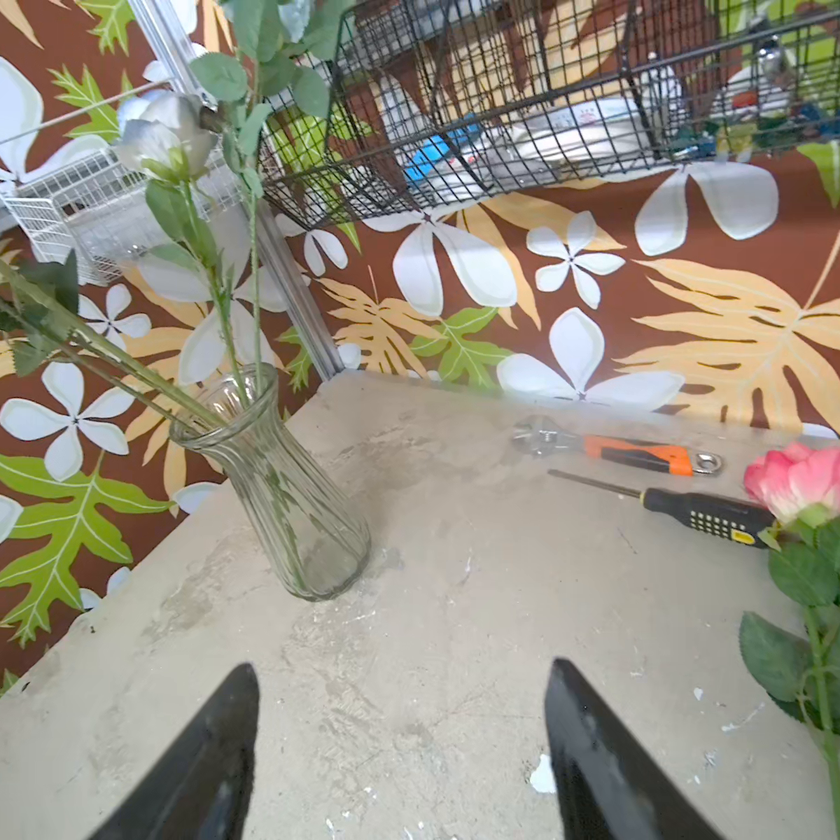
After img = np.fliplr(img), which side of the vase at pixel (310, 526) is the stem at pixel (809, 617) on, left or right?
left
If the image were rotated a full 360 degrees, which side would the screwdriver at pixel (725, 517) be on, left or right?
right
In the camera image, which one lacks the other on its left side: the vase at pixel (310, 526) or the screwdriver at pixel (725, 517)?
the vase
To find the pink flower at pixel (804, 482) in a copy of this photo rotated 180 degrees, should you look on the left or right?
left
